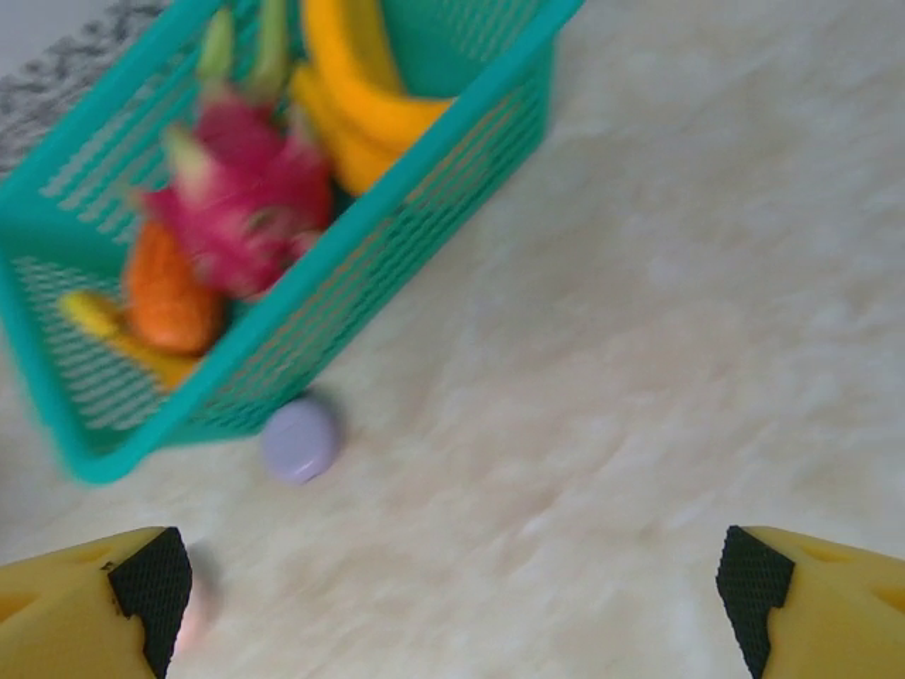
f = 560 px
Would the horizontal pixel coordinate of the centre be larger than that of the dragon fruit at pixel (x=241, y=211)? Yes.
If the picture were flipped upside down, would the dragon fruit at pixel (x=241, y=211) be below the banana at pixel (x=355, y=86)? No.
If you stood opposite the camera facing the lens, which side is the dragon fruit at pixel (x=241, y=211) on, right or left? Right.
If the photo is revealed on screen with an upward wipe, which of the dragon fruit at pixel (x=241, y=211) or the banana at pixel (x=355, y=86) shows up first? The dragon fruit.
